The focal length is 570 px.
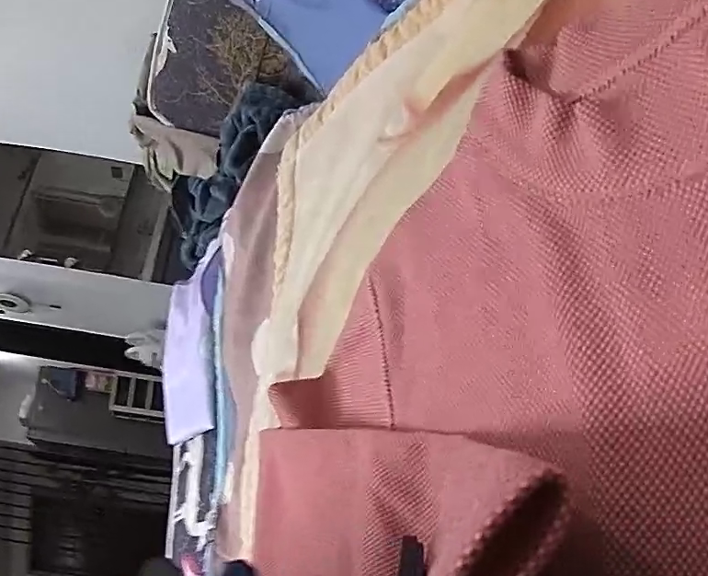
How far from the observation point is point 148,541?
4.262 meters

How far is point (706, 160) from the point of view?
9.1 cm

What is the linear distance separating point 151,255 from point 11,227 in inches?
45.77

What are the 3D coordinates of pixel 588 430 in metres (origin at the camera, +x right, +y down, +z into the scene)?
(0.048, 0.028, 0.107)

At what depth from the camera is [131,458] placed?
165.68 inches

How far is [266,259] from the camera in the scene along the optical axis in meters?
0.748

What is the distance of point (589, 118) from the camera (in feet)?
0.425

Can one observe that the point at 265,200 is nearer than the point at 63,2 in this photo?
Yes

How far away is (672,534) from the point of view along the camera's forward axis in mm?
81

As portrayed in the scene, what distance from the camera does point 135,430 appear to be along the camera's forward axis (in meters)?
4.112

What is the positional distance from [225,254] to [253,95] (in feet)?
1.513

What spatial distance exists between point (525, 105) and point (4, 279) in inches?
131.02

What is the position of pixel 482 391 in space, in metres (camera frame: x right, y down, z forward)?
(0.035, 0.028, 0.150)

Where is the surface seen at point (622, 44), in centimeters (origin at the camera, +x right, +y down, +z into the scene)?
(6.4, -6.5, 12.3)

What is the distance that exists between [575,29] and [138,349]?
3486 mm

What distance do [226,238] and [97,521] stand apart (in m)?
4.374

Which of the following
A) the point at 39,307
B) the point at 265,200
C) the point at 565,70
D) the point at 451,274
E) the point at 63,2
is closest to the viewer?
the point at 565,70

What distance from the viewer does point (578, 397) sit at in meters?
0.112

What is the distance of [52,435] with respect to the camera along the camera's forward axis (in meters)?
3.964

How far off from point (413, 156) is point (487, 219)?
11.2 cm

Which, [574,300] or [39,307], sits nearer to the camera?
[574,300]

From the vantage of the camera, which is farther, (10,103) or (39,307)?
(39,307)

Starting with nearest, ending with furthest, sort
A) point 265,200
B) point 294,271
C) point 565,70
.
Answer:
point 565,70 < point 294,271 < point 265,200
